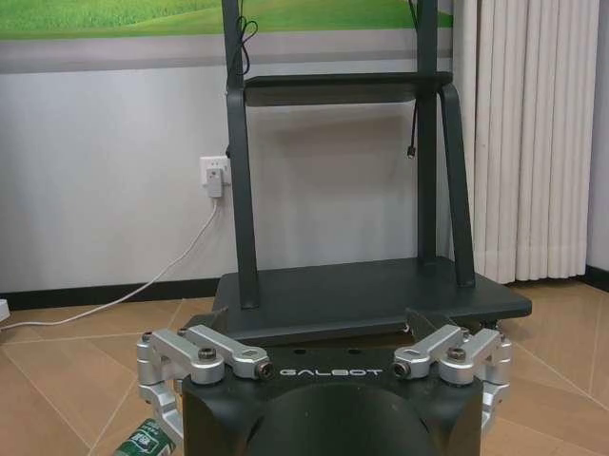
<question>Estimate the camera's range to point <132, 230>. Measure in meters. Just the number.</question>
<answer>1.125</answer>
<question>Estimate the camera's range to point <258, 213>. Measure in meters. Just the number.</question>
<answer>1.144</answer>
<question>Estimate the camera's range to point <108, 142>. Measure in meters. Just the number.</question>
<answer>1.074</answer>
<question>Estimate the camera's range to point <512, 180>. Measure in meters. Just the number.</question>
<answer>1.035</answer>
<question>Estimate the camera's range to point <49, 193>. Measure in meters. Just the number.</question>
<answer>1.086</answer>
